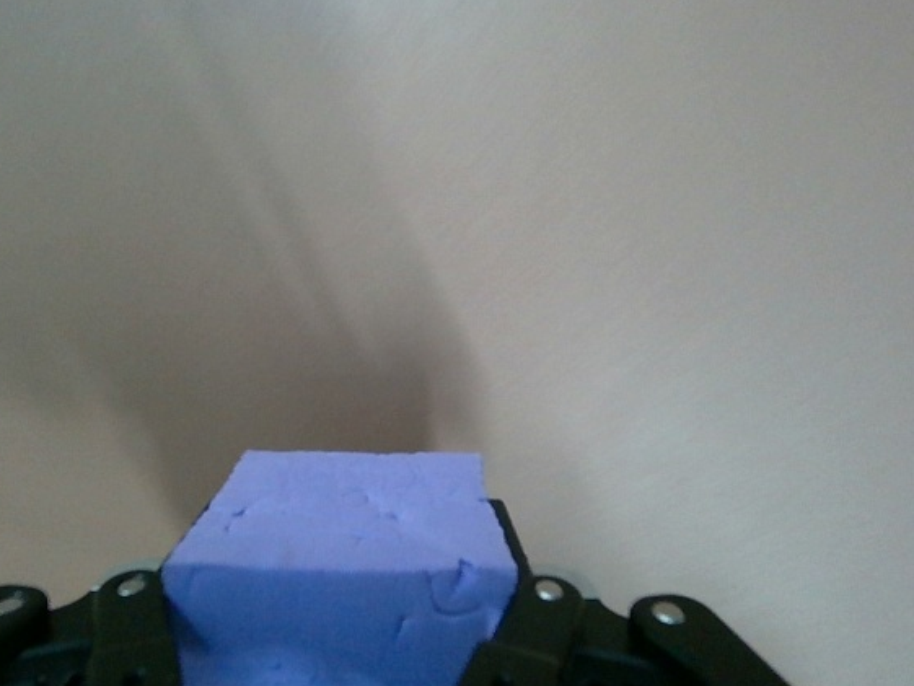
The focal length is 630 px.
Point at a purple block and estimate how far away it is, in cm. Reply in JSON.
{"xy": [347, 572], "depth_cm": 11.1}
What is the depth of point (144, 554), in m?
0.20
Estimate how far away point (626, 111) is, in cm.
17.7
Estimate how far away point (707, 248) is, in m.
0.18
